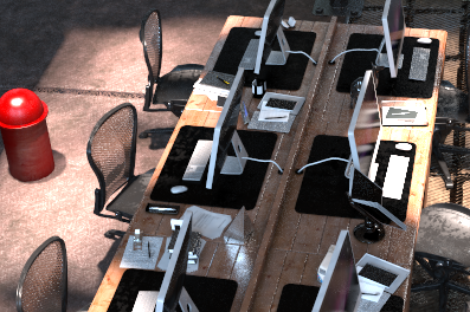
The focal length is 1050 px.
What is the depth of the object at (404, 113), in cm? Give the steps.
Endpoints: (381, 112), (427, 113)
Actual span ~ 31.7 cm
Apparent span = sqrt((427 - 381)**2 + (113 - 112)**2) = 46 px
Depth = focal length * actual span / apparent span = 1050 * 31.7 / 46 = 723.6 cm
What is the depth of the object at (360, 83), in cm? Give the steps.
Endpoints: (350, 97), (387, 68)
Actual span ~ 32.7 cm
Apparent span = sqrt((387 - 350)**2 + (97 - 68)**2) = 47 px
Depth = focal length * actual span / apparent span = 1050 * 32.7 / 47 = 730.5 cm
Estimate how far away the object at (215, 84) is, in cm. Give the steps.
Endpoints: (194, 83), (228, 95)
Actual span ~ 26.0 cm
Apparent span = sqrt((228 - 194)**2 + (95 - 83)**2) = 36 px
Depth = focal length * actual span / apparent span = 1050 * 26.0 / 36 = 758.3 cm
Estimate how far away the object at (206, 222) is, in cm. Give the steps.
Endpoints: (182, 216), (226, 228)
Actual span ~ 28.0 cm
Apparent span = sqrt((226 - 182)**2 + (228 - 216)**2) = 46 px
Depth = focal length * actual span / apparent span = 1050 * 28.0 / 46 = 639.1 cm
